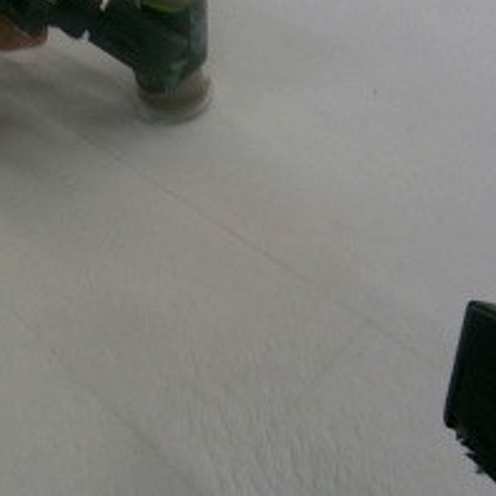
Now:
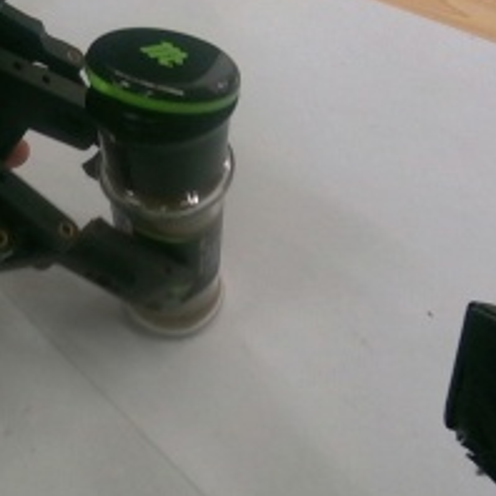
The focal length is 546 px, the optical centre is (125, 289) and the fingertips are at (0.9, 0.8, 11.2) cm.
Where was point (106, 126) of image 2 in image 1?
out of view
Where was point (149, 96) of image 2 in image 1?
out of view
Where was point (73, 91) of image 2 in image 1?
out of view
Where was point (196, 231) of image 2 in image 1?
[187, 2]
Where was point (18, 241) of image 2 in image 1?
out of view
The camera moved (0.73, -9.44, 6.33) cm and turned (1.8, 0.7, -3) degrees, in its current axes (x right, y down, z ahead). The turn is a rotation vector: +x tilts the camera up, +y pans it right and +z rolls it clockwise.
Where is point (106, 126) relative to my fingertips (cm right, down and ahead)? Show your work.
In image 1: out of view, so can't triangulate
Depth by eye ≈ 14.0 cm
Right of the camera = (x - centre x) · depth / focal length = (106 - 125) · 14.0 / 546 = -0.5 cm
Down from the camera = (y - centre y) · depth / focal length = (126 - 289) · 14.0 / 546 = -4.2 cm
From the fingertips = (right, down, depth) - fingertips = (-0.5, -4.2, 14.0) - (0.9, 0.8, 11.2) = (-1.4, -5.0, 2.8) cm
Between the fingers? no
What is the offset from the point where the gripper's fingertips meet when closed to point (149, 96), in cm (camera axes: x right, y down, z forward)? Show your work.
In image 1: out of view, so can't triangulate
Depth by eye ≈ 12.8 cm
Right of the camera = (x - centre x) · depth / focal length = (149 - 125) · 12.8 / 546 = 0.6 cm
Down from the camera = (y - centre y) · depth / focal length = (96 - 289) · 12.8 / 546 = -4.5 cm
From the fingertips = (right, down, depth) - fingertips = (0.6, -4.5, 12.8) - (0.9, 0.8, 11.2) = (-0.3, -5.3, 1.6) cm
Between the fingers? no
